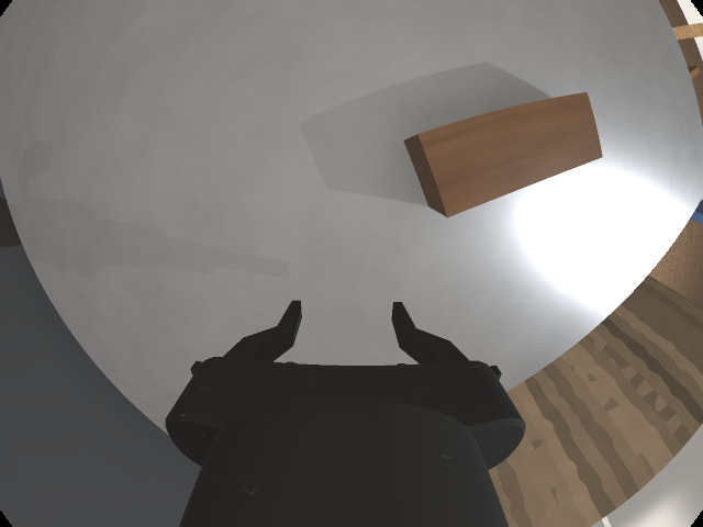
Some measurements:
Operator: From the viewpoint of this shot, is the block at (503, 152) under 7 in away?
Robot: Yes.
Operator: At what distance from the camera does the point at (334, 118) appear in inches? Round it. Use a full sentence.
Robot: Seen from the camera, the point at (334, 118) lies at a depth of 5 in.
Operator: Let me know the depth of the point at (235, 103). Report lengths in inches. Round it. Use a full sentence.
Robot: The point at (235, 103) has a depth from the camera of 5 in.
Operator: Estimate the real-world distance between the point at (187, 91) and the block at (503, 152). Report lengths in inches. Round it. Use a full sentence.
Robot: A straight line from the point at (187, 91) to the block at (503, 152) would be 8 in long.
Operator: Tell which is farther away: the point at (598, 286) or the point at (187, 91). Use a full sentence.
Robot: Of the point at (598, 286) and the point at (187, 91), the one with the larger depth is the point at (598, 286).
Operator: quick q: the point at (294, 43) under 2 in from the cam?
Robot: No.
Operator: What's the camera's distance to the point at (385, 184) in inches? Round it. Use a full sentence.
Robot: The point at (385, 184) has a depth from the camera of 6 in.
